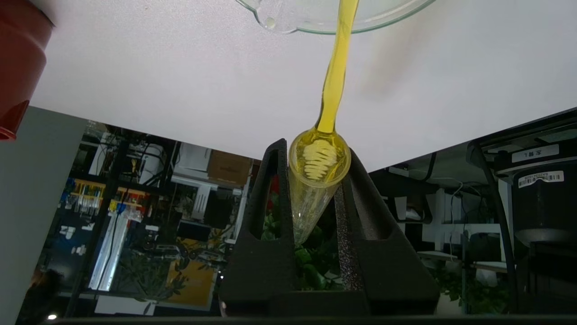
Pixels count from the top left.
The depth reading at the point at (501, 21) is 0.5 ft.
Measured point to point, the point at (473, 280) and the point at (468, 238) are 1.3 ft apart.
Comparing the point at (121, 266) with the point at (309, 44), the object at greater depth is the point at (121, 266).
